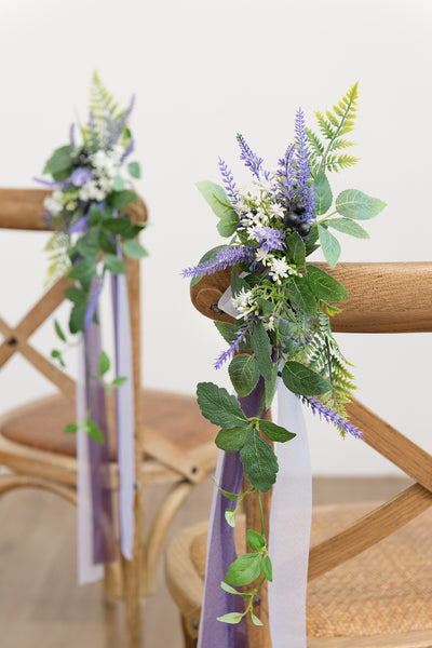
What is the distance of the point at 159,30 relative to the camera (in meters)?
3.01

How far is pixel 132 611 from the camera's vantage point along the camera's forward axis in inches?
63.4

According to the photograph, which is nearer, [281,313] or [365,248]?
[281,313]

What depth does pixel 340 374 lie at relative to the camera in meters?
0.66

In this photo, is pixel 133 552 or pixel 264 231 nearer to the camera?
pixel 264 231

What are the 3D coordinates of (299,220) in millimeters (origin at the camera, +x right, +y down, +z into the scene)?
(70, -87, 664)

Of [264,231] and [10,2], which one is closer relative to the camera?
[264,231]

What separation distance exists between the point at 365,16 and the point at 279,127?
0.52m

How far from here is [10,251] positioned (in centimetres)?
312

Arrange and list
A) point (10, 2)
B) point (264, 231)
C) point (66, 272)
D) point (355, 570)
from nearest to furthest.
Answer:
point (264, 231), point (355, 570), point (66, 272), point (10, 2)

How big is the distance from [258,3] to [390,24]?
0.50 metres

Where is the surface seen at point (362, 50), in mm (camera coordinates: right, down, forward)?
(554, -1037, 2986)

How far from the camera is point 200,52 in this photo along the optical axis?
3021 mm

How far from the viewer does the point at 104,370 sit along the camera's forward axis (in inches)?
56.1

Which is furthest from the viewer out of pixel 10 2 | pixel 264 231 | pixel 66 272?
pixel 10 2

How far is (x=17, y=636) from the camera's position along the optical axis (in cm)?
185

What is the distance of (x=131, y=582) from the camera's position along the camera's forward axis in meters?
1.58

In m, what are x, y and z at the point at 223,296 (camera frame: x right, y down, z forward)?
(0.01, -0.02, 0.68)

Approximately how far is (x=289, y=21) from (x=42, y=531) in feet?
6.71

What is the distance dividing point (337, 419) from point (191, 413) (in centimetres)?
109

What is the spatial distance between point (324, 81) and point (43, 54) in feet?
3.56

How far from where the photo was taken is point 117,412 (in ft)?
4.83

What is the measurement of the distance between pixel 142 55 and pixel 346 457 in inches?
70.2
